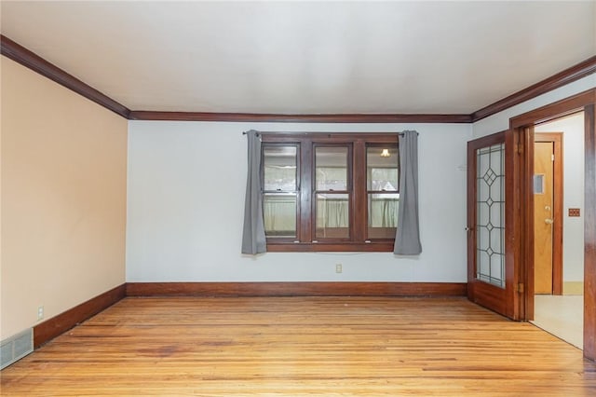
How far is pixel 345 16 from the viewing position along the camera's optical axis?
1984 millimetres

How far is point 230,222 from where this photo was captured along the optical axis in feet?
14.2

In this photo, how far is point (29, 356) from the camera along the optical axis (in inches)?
102

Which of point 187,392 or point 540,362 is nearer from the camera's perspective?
point 187,392

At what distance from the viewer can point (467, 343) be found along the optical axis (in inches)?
114

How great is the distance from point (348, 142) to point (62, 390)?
3862mm

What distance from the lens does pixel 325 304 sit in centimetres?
397

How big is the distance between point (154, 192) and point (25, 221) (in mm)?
1732

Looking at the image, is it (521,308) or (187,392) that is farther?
(521,308)

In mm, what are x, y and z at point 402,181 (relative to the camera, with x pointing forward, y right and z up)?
(4285, 1435, 236)

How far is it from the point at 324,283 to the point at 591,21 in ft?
11.8

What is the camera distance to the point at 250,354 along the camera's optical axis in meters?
2.66

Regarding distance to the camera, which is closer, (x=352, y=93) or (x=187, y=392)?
(x=187, y=392)

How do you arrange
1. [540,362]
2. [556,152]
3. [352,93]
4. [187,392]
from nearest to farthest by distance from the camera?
[187,392] < [540,362] < [352,93] < [556,152]

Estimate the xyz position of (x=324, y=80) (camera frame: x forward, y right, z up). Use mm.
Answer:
(3043, 258, 1146)

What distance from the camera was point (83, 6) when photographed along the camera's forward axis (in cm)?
194

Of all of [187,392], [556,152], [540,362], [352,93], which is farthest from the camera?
[556,152]

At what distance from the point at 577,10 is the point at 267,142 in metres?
3.27

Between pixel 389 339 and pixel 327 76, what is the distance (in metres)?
2.54

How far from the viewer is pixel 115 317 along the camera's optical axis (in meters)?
3.48

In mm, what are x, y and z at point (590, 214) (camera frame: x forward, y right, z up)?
(2596, 2430, -135)

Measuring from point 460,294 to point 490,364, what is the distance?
1.93m

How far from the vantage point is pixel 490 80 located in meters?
3.07
